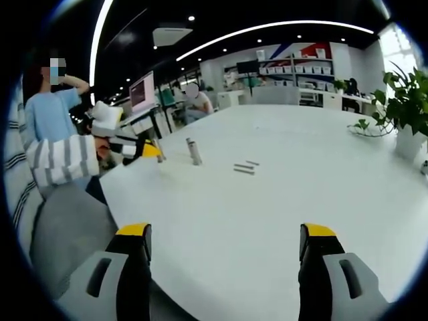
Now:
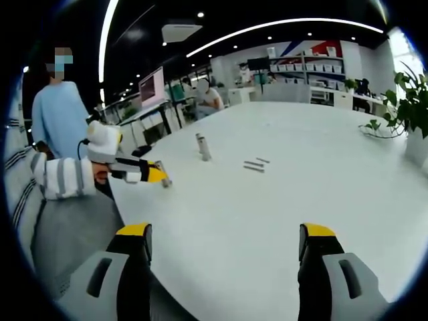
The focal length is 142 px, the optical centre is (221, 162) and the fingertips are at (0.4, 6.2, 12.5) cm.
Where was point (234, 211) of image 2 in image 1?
[226, 213]
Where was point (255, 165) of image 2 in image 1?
[245, 168]
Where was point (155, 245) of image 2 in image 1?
[154, 245]
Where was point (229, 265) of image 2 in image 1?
[224, 264]
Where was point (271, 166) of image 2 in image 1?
[261, 168]
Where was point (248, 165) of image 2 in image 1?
[238, 168]
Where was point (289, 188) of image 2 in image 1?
[280, 189]
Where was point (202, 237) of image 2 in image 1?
[197, 238]
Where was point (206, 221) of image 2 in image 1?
[200, 223]
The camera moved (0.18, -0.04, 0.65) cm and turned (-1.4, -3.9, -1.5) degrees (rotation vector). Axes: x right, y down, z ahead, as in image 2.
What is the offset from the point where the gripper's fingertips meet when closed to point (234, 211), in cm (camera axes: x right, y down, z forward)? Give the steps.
In image 1: (226, 213)
Lens distortion: small
Without the rotation = (226, 213) rotated by (1.4, 3.9, 1.5) degrees = (234, 210)
Disparity in y = 210 - 211 = -1 px, too small to triangulate
Estimated depth ≈ 22.3 cm
Right of the camera ≈ 2.1 cm
Down from the camera ≈ 8.0 cm
Offset = (right, down, depth) - fingertips = (2.1, 8.0, 22.3) - (0.4, 6.2, 12.5) = (1.7, 1.8, 9.8) cm
Would closing now pinch that exact spot? no
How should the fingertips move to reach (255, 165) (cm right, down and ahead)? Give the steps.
In image 1: (245, 168)
Lens distortion: small
Without the rotation = (245, 168) rotated by (1.4, 3.9, 1.5) degrees = (255, 165)
Disparity in x = 255 - 255 = 0 px, too small to triangulate
Estimated depth ≈ 32.2 cm
Right of the camera ≈ 7.9 cm
Down from the camera ≈ 0.6 cm
Offset = (right, down, depth) - fingertips = (7.9, 0.6, 32.2) - (0.4, 6.2, 12.5) = (7.5, -5.6, 19.7) cm
Would closing now pinch that exact spot? no
